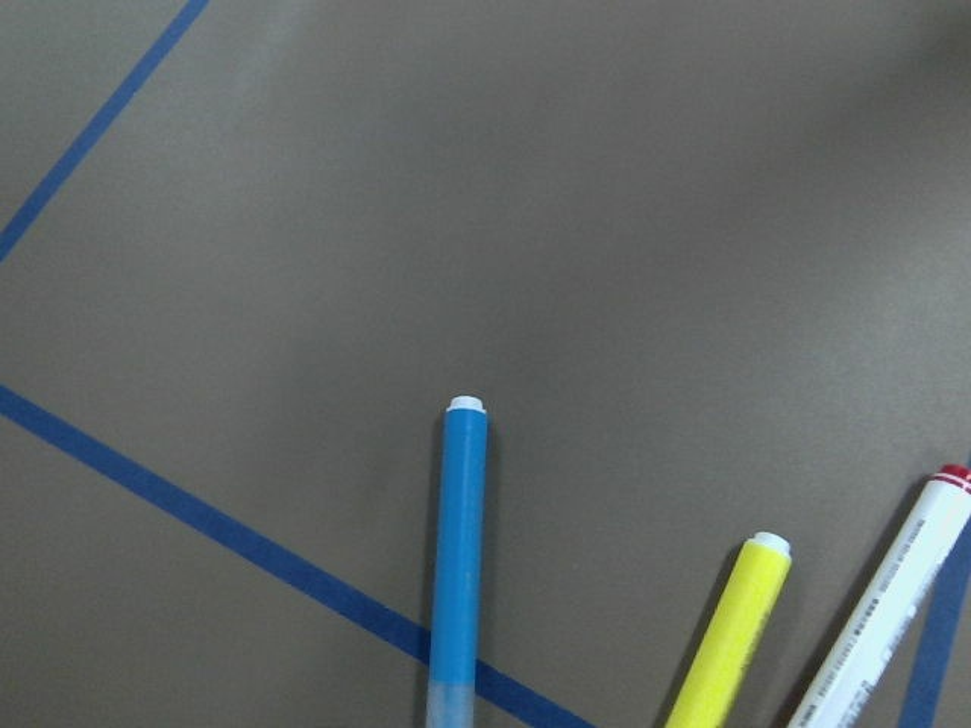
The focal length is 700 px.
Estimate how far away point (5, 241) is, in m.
0.298
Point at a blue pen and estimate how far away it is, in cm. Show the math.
Position in the image: (461, 563)
Edge pixels: (435, 561), (480, 563)
Apparent size = √((480 − 435)² + (563 − 561)²) = 45 px
Actual size ≈ 1.5 cm
Distance from the camera = focal length × actual size / apparent size = 700 × 1.5 / 45 = 23.3 cm
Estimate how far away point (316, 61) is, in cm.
32.1
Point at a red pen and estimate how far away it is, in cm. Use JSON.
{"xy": [889, 622], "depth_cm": 22.3}
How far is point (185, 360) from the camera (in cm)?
27.5
